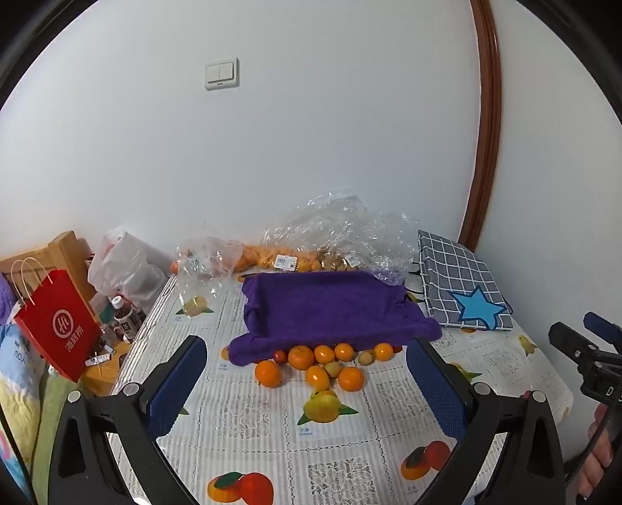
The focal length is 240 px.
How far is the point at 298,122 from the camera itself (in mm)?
531

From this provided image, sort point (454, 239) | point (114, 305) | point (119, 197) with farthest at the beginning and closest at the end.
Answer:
1. point (454, 239)
2. point (119, 197)
3. point (114, 305)

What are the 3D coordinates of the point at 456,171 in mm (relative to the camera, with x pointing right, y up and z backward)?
(488, 321, -626)

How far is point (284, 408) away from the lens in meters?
0.303

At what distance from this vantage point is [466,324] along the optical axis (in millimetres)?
426

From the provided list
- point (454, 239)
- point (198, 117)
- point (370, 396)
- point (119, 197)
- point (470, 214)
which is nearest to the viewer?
point (370, 396)

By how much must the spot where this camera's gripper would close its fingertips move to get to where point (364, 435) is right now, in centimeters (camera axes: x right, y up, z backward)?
(7.7, -19.2, -13.3)

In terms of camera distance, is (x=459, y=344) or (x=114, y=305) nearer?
(x=459, y=344)

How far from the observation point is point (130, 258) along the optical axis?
1.735ft

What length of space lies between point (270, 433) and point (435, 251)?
1.964 feet

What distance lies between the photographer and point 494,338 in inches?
15.68

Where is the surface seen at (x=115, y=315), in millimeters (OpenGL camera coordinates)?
(-483, -114, -449)

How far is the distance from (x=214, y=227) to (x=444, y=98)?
81.1 centimetres

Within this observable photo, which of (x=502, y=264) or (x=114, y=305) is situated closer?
(x=114, y=305)

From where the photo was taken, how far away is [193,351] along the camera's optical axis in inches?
3.63

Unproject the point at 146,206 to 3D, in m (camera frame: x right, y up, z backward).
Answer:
(-0.496, 0.194, -0.597)

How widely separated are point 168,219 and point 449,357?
2.656 feet

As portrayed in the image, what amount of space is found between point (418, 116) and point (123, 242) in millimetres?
892

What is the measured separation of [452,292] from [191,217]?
29.54 inches

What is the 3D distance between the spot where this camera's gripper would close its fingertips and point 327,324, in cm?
33.8

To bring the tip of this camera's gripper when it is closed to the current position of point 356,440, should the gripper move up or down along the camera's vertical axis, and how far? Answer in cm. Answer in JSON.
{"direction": "down", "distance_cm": 19.5}

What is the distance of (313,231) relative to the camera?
0.657m

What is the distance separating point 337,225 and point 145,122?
2.085ft

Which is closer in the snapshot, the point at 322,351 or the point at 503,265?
the point at 322,351

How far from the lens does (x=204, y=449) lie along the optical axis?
0.231m

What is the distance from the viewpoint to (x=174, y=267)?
581mm

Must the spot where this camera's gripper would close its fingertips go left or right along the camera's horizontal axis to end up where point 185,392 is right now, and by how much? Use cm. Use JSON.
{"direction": "left", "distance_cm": 5.0}
